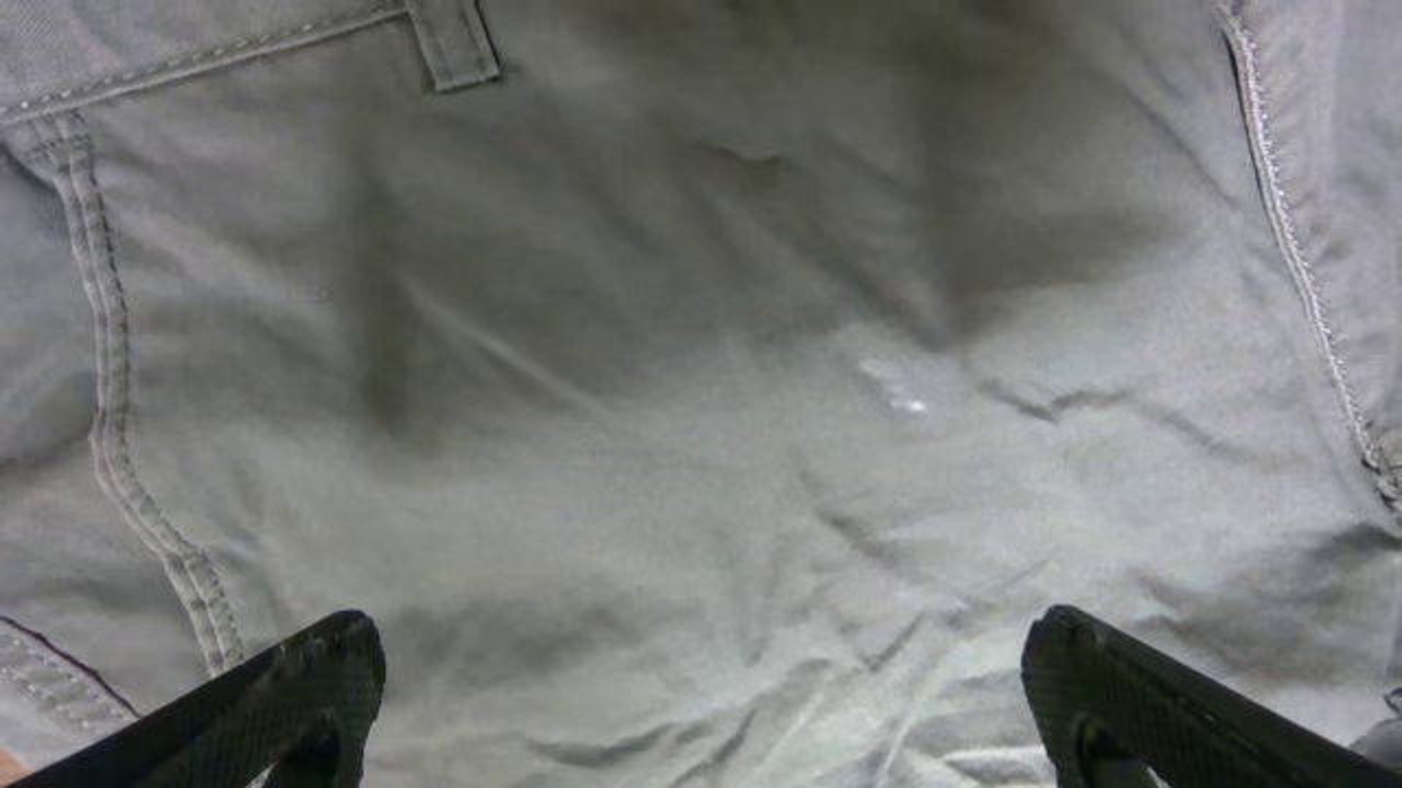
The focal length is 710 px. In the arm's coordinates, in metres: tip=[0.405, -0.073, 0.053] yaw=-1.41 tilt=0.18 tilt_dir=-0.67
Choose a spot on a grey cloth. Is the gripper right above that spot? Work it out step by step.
Grey cloth: at (693, 346)
Where the gripper would land: (667, 456)
Offset right in the picture ≈ 0.006 m
Offset up in the picture ≈ 0.024 m
Picture right, in the arm's axes = (cos(yaw), sin(yaw)) = (cos(-1.41), sin(-1.41)) = (0.160, -0.987)
Picture up, in the arm's axes = (-sin(yaw), cos(yaw)) = (0.987, 0.160)
Move = offset right × picture right + offset up × picture up = 0.006 × (0.160, -0.987) + 0.024 × (0.987, 0.160) = (0.025, -0.002) m
Target = tip + move = (0.405, -0.073) + (0.025, -0.002) = (0.430, -0.075) m
Length of the move = √(0.025² + (-0.002)²) = 0.025 m
Lined up (within 0.02 m)? 0.025 ≥ 0.02, so no
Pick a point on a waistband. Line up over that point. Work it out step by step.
Waistband: at (90, 51)
Where the gripper would land: (667, 456)
Offset right in the picture ≈ -0.094 m
Offset up in the picture ≈ 0.077 m
Picture right, in the arm's axes = (cos(yaw), sin(yaw)) = (cos(-1.41), sin(-1.41)) = (0.160, -0.987)
Picture up, in the arm's axes = (-sin(yaw), cos(yaw)) = (0.987, 0.160)
Move = offset right × picture right + offset up × picture up = -0.094 × (0.160, -0.987) + 0.077 × (0.987, 0.160) = (0.061, 0.105) m
Target = tip + move = (0.405, -0.073) + (0.061, 0.105) = (0.466, 0.032) m
Length of the move = √(0.061² + 0.105²) = 0.121 m
Lined up already (within 0.02 m)? 0.121 ≥ 0.02, so no
